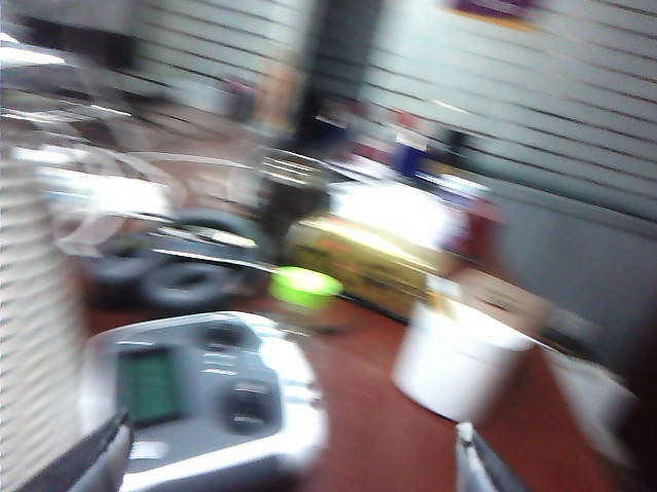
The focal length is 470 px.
> How far from the camera would you say the pen holder at <458, 358> is? Reply in plain English.
From where the picture was taken, the pen holder at <458, 358> is about 43.3 cm away.
> What's the distance to the green-capped jar at <305, 292> from the camera position? Reply in plain English.
The distance from the camera to the green-capped jar at <305, 292> comes out to 47.5 cm.
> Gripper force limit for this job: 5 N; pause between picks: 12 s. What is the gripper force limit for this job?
5 N
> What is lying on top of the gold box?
Something white, like paper
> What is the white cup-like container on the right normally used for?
Holding small items
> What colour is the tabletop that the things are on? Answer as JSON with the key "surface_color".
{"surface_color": "reddish-brown"}
